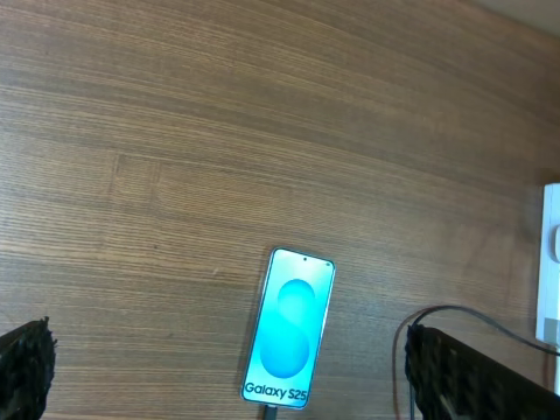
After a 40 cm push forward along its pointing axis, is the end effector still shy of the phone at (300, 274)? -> no
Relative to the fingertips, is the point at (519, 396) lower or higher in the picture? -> lower
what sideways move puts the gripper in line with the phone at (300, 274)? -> right 6.2 cm
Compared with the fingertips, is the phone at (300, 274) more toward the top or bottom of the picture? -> top
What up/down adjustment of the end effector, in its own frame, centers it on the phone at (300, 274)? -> down 14.8 cm
